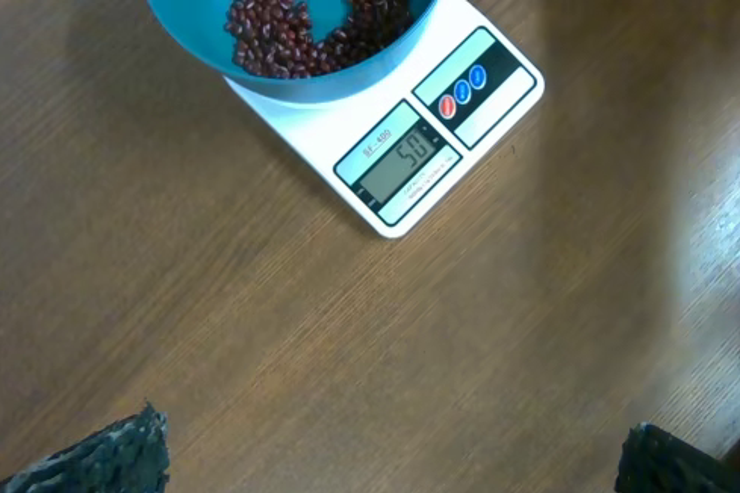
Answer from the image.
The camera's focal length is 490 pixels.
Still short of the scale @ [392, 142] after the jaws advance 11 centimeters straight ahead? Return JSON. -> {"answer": true}
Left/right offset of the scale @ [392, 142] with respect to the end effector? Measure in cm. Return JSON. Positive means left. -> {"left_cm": 0.6}
